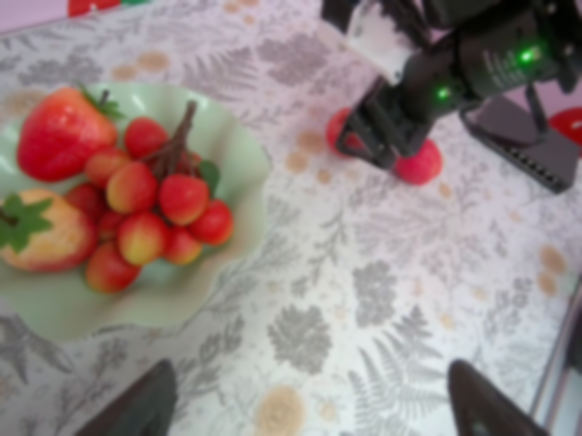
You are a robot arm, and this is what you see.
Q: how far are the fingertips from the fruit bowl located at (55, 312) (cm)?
It measures 21.1 cm.
